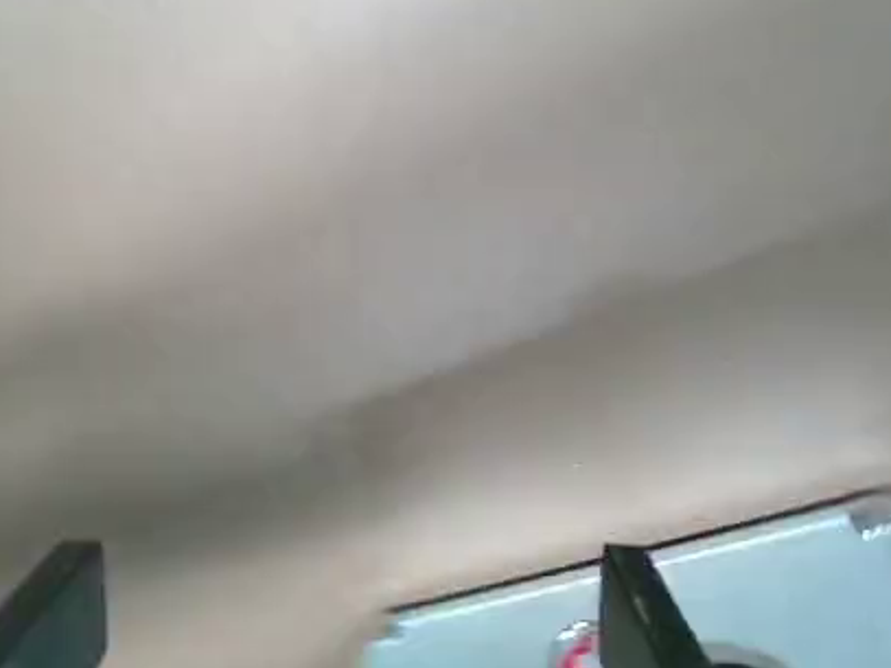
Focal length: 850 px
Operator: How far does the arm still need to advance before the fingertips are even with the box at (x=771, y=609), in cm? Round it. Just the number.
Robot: 14
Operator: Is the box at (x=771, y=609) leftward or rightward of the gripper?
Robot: right
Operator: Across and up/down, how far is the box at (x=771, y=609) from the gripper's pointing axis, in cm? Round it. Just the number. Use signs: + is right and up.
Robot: (14, -9)
